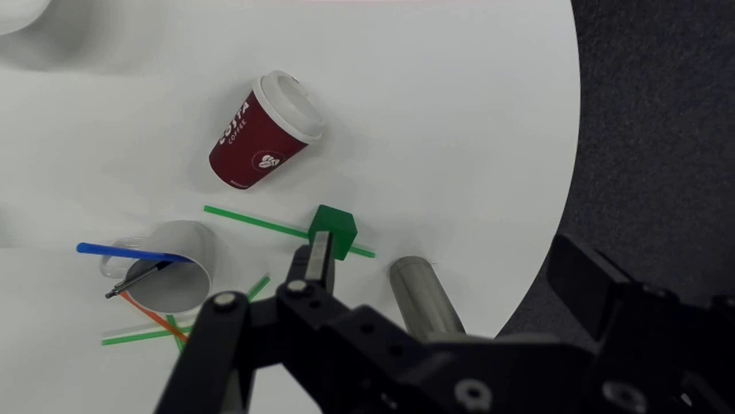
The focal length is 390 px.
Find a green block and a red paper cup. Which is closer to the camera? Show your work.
Green block: at (333, 220), depth ≈ 51.5 cm
Red paper cup: at (277, 124), depth ≈ 38.8 cm
Compare the depths: 38.8 < 51.5
Closer to the camera: red paper cup
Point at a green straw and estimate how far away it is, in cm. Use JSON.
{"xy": [246, 219], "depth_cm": 53.0}
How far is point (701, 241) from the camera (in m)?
1.880
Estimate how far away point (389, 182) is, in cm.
54.4
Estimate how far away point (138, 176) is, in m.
0.478
